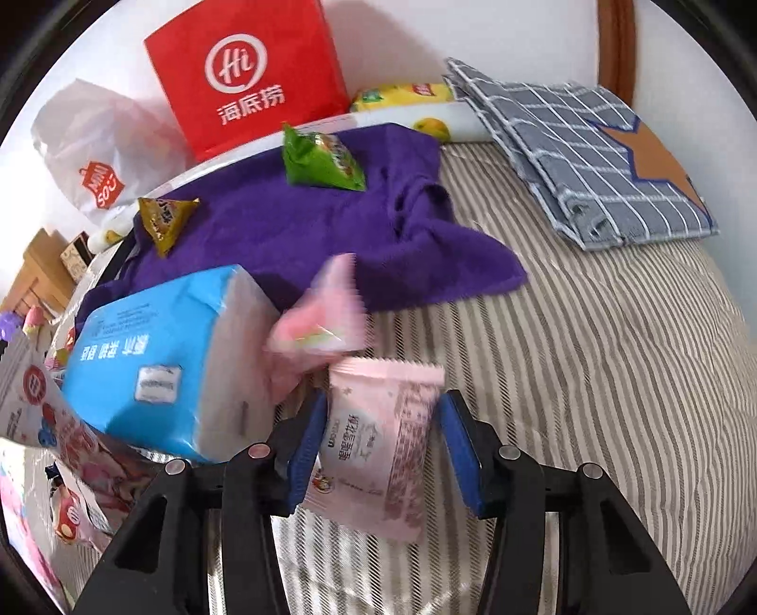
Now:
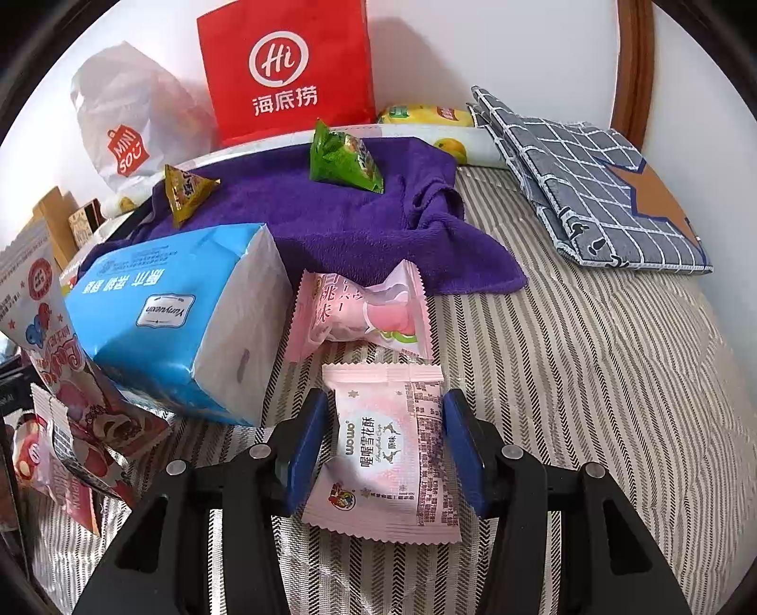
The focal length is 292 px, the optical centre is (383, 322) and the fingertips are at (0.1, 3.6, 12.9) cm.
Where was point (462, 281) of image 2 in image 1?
[456, 287]
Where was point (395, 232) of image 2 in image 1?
[379, 249]
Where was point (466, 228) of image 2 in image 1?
[456, 230]
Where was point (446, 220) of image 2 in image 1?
[432, 227]
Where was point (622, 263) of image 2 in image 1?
[627, 242]
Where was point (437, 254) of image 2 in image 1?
[426, 264]
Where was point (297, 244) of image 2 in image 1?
[279, 277]
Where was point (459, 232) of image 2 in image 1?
[448, 237]
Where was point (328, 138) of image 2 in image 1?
[298, 141]
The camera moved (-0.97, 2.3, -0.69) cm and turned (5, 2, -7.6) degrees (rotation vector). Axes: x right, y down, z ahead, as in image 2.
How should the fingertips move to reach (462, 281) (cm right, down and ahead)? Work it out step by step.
Same point in image 1: (456, 287)
Lens distortion: small
Without the rotation = (456, 287) rotated by (-5, -2, 7.6) degrees = (447, 322)
Shift in y = 322 − 281 = 41 px
Pixels from centre = 322 − 322 = 0 px
Depth = (focal length × move down − pixels from centre × move ahead) / shift = (292 × 2.3 − 0 × (-0.69)) / 41 = (671.6 − 0) / 41 = 671.6 / 41 = 16.4 cm
Right of the camera = (x − centre x) × depth / focal length = (462 − 383) × 16.4 / 292 = 4.4 cm
Down from the camera = (y − centre y) × depth / focal length = (281 − 322) × 16.4 / 292 = -2.3 cm
From the fingertips = (right, down, depth) − fingertips = (4.4, -2.3, 16.4) − (0.1, 3.6, 12.9) = (4.3, -5.9, 3.5) cm
Between the fingers? no
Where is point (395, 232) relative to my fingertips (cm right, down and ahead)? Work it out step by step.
Same point in image 1: (379, 249)
Lens distortion: small
Without the rotation = (379, 249) rotated by (-5, -2, 7.6) degrees = (377, 275)
Shift in y = 275 − 232 = 43 px
Pixels from centre = 275 − 322 = -47 px
Depth = (focal length × move down − pixels from centre × move ahead) / shift = (292 × 2.3 − (-47) × (-0.69)) / 43 = (671.6 − 32.43) / 43 = 639.17 / 43 = 14.9 cm
Right of the camera ≈ 0.6 cm
Down from the camera ≈ -4.8 cm
From the fingertips = (right, down, depth) − fingertips = (0.6, -4.8, 14.9) − (0.1, 3.6, 12.9) = (0.5, -8.4, 2.0) cm
Between the fingers? no
